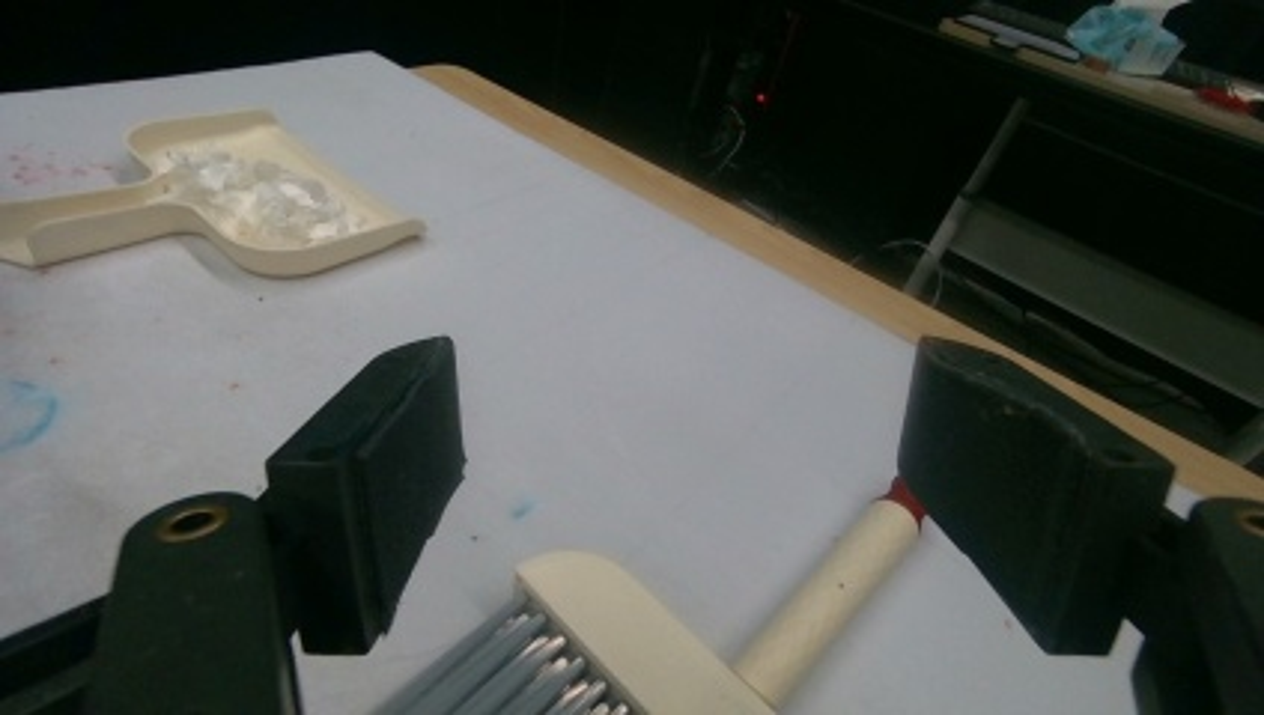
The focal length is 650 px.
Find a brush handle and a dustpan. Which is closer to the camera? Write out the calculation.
Brush handle: pixel (773, 662), depth ≈ 22.7 cm
Dustpan: pixel (239, 186), depth ≈ 35.7 cm
Comparison: 22.7 < 35.7
Closer to the camera: brush handle
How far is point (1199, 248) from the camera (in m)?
1.27
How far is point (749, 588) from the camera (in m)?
0.26
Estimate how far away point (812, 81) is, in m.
1.78
